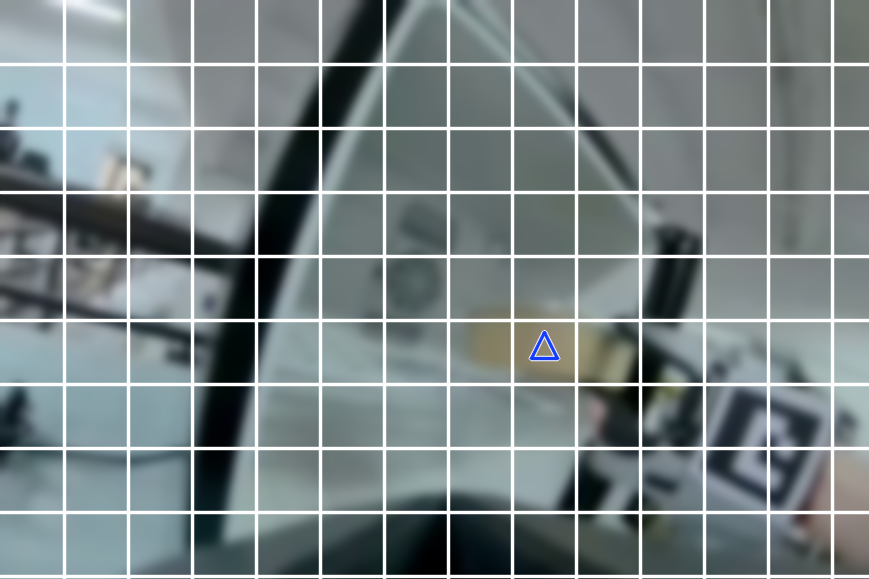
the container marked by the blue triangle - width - 4.7 centimeters
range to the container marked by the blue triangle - 21.4 centimeters
